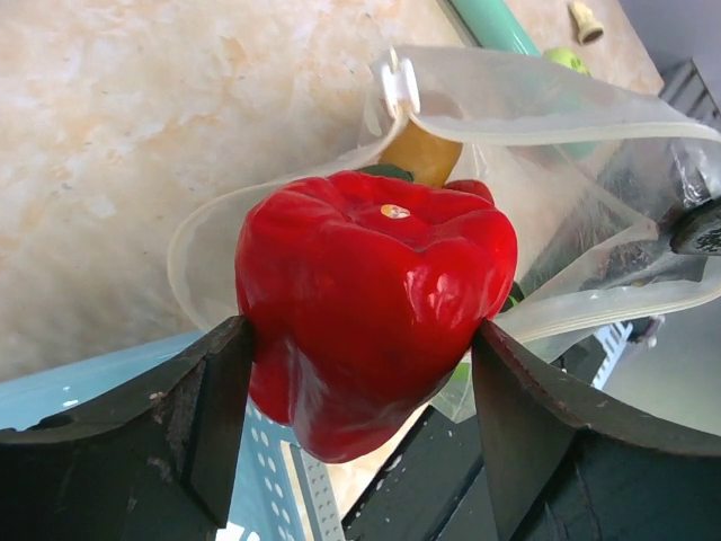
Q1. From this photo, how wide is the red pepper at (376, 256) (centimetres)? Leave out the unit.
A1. 6.4

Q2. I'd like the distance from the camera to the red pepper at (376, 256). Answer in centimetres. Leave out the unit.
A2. 10.5

